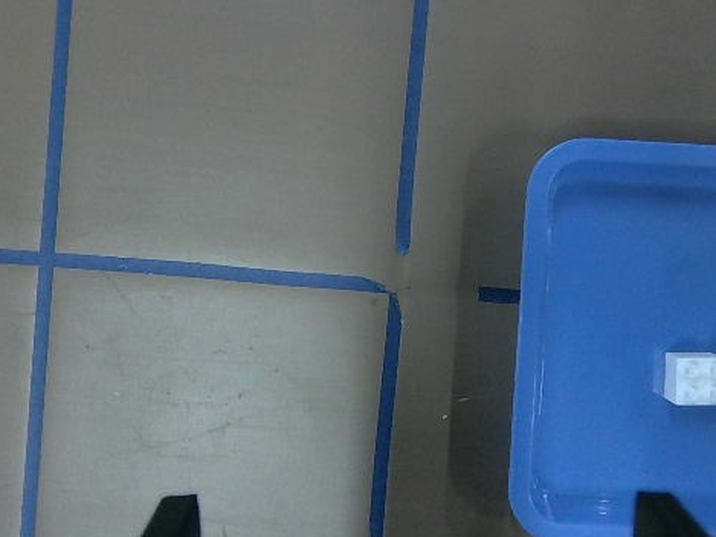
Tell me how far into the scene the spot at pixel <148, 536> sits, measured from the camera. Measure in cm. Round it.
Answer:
about 13 cm
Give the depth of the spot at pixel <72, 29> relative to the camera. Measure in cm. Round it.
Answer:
about 48 cm
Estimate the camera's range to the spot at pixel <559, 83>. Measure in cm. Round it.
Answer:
about 48 cm
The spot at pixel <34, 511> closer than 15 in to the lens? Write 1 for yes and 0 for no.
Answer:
0
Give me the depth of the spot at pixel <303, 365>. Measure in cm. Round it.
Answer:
about 49 cm
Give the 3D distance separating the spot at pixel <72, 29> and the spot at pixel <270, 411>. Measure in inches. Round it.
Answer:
about 12 in
